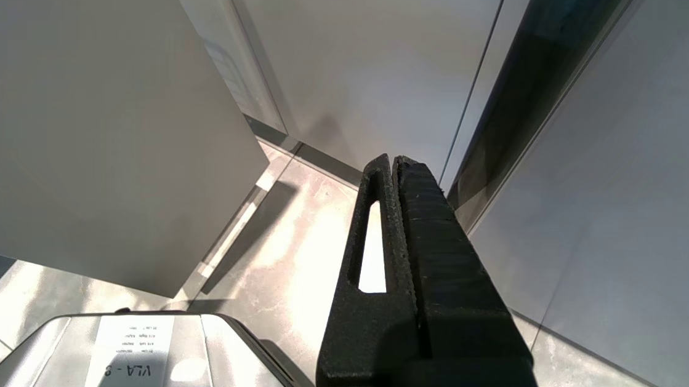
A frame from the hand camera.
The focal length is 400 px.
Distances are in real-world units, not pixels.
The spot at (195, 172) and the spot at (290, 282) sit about 0.319 m from each other.
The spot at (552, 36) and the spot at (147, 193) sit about 0.501 m from each other.
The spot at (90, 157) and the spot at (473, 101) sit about 0.413 m from each other.
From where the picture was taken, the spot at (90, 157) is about 0.426 m away.
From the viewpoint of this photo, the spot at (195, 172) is 0.608 m away.
